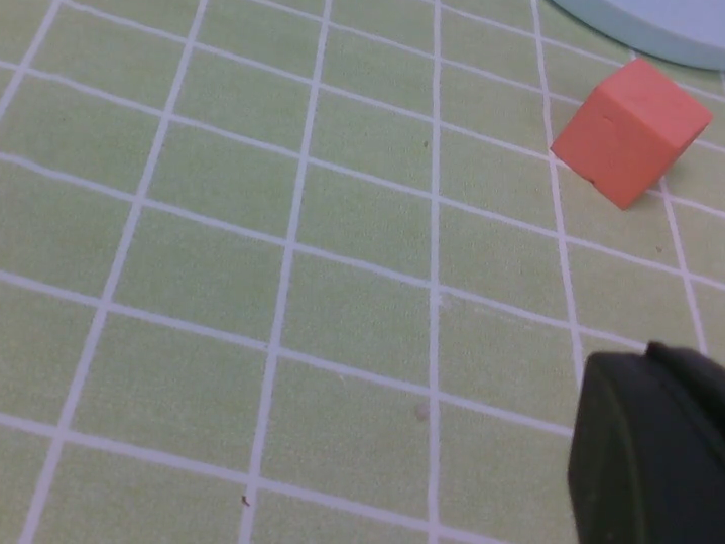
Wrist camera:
How much jaw opening does the salmon cube at (632,131) require? 1.4 inches
I'd like the distance from the camera to the salmon cube at (632,131). 12.3 inches
